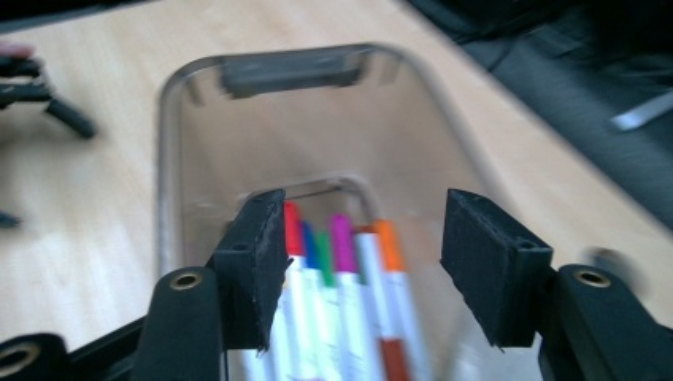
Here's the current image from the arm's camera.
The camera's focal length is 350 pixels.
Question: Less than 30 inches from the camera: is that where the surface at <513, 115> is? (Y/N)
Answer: Y.

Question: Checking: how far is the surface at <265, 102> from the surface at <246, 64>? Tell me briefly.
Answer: Somewhere around 1.3 inches.

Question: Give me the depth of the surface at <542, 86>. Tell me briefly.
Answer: Somewhere near 57.5 inches.

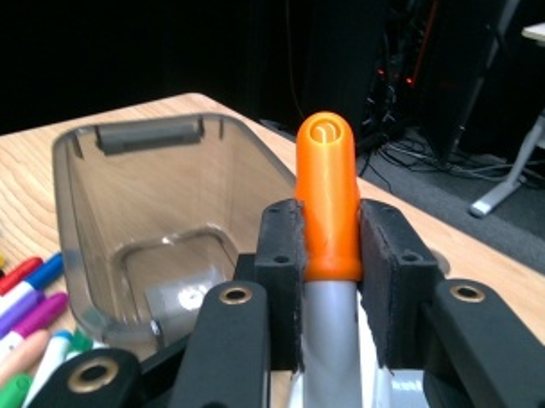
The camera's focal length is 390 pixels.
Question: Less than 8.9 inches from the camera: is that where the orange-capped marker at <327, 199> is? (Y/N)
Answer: Y.

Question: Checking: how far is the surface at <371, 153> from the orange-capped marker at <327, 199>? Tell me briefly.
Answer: Somewhere around 78.7 inches.

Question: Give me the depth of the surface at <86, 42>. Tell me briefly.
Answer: Somewhere near 50.8 inches.

